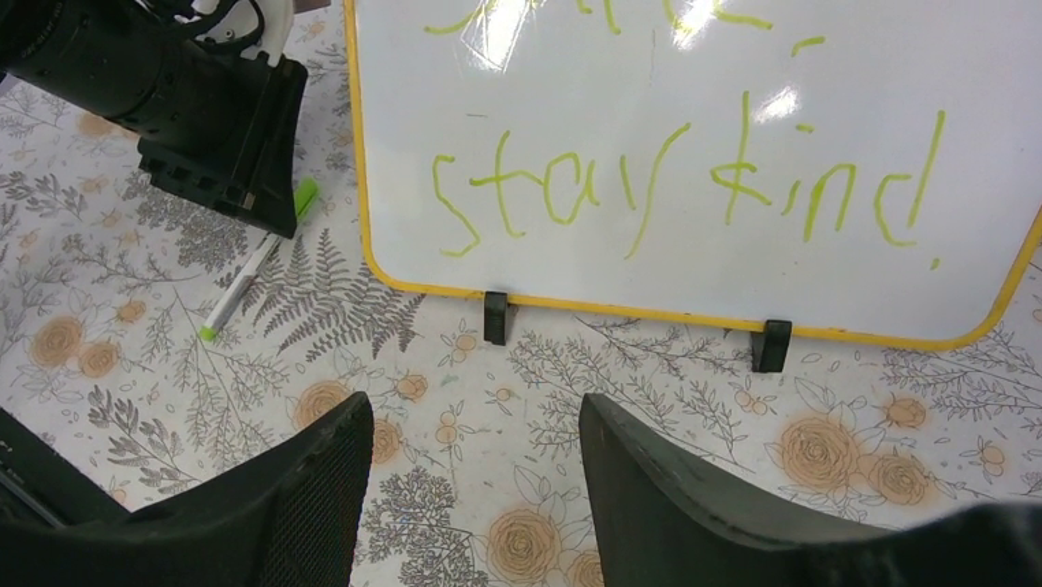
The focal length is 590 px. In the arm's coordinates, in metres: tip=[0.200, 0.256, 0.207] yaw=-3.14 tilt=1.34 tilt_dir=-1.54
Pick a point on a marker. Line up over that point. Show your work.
Marker: at (308, 188)
Going straight down, the gripper lands at: (530, 527)
Error right in the image ≈ -0.160 m
Error up in the image ≈ 0.250 m
Image right, in the arm's axes = (cos(yaw), sin(yaw)) = (cos(-3.14), sin(-3.14)) = (-1.000, -0.002)
Image up, in the arm's axes = (-sin(yaw), cos(yaw)) = (0.002, -1.000)
Move = error right × image right + error up × image up = -0.160 × (-1.000, -0.002) + 0.250 × (0.002, -1.000) = (0.161, -0.250) m
New position = tip + move = (0.200, 0.256) + (0.161, -0.250) = (0.361, 0.006) m
Distance to move = √(0.161² + (-0.250)²) = 0.297 m
Lined up to begin with (within 0.02 m)? 0.297 ≥ 0.02, so no
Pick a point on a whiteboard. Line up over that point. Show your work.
Whiteboard: at (771, 106)
Going straight down, the gripper lands at: (530, 527)
Error right in the image ≈ 0.128 m
Error up in the image ≈ 0.171 m
Image right, in the arm's axes = (cos(yaw), sin(yaw)) = (cos(-3.14), sin(-3.14)) = (-1.000, -0.002)
Image up, in the arm's axes = (-sin(yaw), cos(yaw)) = (0.002, -1.000)
Move = error right × image right + error up × image up = 0.128 × (-1.000, -0.002) + 0.171 × (0.002, -1.000) = (-0.128, -0.171) m
New position = tip + move = (0.200, 0.256) + (-0.128, -0.171) = (0.072, 0.085) m
Distance to move = √((-0.128)² + (-0.171)²) = 0.214 m
Lined up to begin with (within 0.02 m)? 0.214 ≥ 0.02, so no
